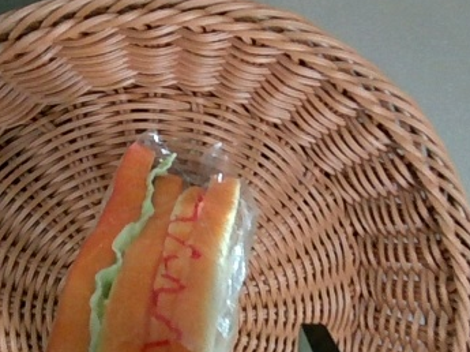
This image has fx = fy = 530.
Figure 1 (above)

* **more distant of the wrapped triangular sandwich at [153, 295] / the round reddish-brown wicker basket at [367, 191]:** round reddish-brown wicker basket
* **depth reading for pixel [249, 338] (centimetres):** 26.5
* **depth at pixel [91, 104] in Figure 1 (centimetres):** 23.2
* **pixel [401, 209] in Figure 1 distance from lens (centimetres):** 24.6
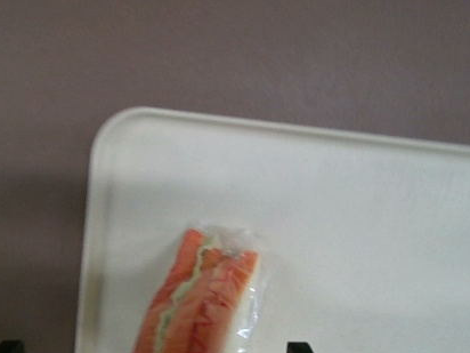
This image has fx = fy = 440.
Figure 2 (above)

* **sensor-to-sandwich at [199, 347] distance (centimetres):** 20.9
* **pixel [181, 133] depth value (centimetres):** 29.1
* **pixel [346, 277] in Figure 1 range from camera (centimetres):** 27.3
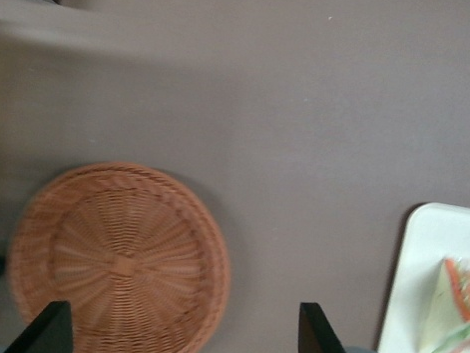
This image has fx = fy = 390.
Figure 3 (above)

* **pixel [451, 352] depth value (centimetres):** 53.2
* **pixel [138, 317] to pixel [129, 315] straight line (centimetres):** 1.3
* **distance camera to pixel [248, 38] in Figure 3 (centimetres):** 53.0
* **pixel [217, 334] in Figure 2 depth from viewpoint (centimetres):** 22.1
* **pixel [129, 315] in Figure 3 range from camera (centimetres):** 54.4
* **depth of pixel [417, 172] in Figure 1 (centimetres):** 22.6
